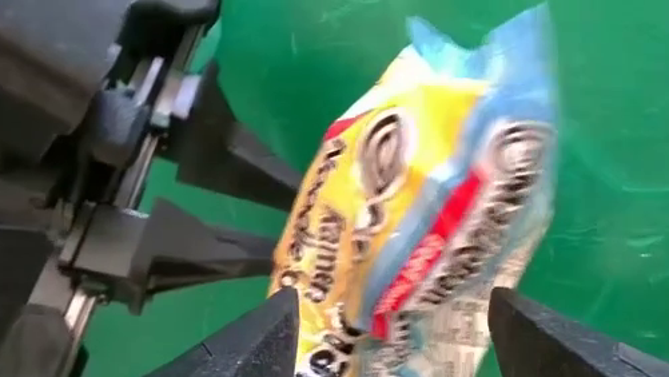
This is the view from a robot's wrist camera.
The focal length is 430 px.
If the end effector should aim straight at the packet, what in-plane move is needed in meters? No need to be exact. -> 0.00 right, 0.02 up
Tool tip moves 0.02 m along its heading. Still short of the packet afterwards? Answer yes or no. -> No.
